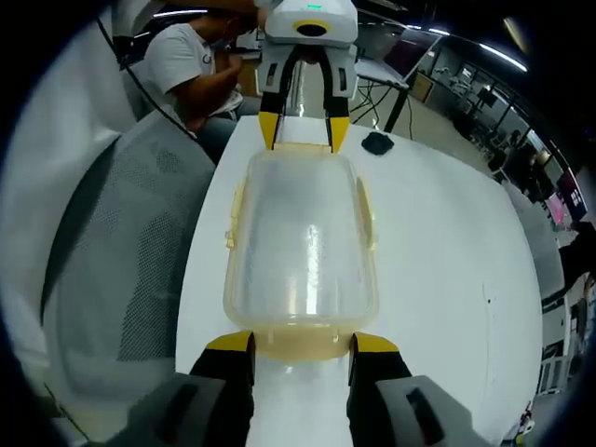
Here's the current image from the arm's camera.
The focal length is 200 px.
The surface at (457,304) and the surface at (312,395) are 29.8 cm apart.
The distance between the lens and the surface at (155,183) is 23.5 cm.
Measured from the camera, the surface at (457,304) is 26.0 cm away.
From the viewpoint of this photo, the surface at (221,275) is 24.9 cm away.
